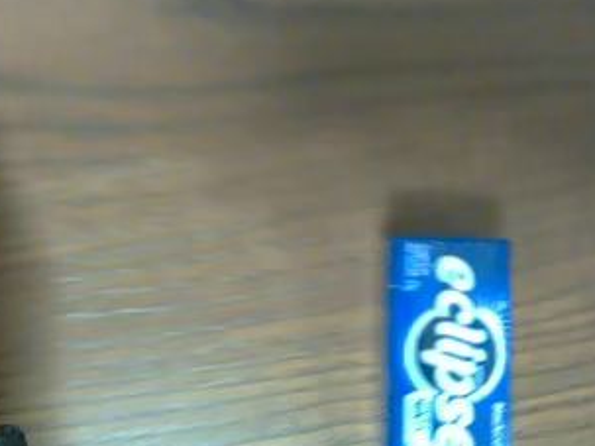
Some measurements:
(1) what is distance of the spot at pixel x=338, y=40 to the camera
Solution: 22.5 centimeters
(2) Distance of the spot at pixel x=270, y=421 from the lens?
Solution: 21.0 centimeters
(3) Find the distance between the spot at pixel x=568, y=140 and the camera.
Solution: 22.3 centimeters
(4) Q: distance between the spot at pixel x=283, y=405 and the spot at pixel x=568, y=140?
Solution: 13.5 centimeters
